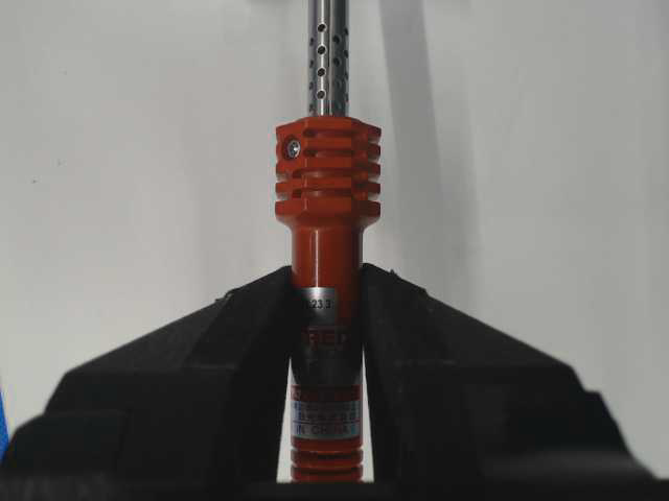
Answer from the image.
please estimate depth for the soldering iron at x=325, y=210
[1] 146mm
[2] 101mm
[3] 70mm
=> 1
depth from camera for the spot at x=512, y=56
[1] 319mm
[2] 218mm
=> 2
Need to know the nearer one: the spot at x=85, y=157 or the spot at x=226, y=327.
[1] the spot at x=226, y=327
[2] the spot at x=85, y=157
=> 1
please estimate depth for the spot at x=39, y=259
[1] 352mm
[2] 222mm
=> 2
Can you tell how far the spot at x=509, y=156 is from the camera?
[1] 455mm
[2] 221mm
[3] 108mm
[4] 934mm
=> 2
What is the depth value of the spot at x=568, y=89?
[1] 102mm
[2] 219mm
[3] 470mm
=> 2
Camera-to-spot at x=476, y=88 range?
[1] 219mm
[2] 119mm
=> 1
